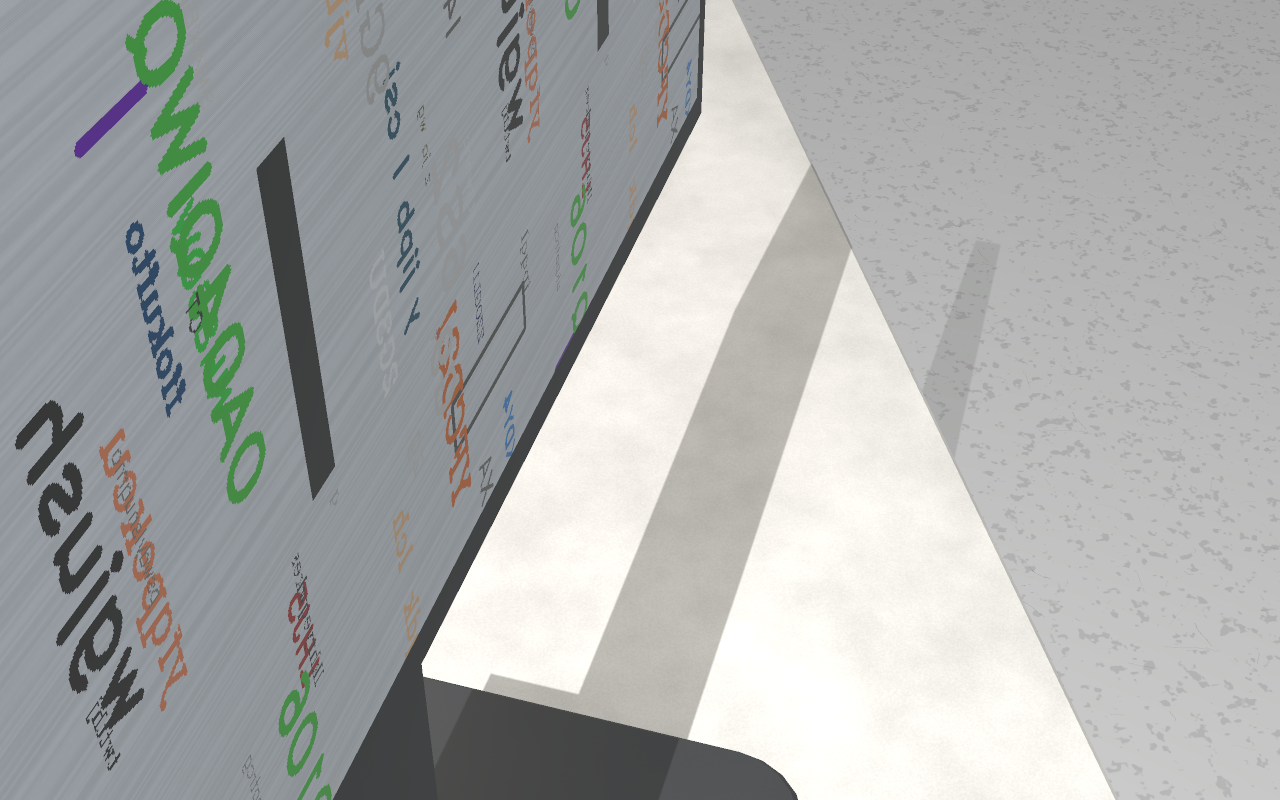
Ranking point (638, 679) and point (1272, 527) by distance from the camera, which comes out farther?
point (1272, 527)
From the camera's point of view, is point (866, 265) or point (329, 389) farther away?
point (866, 265)
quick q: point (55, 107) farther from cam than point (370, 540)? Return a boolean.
false
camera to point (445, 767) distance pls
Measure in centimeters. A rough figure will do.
51 cm
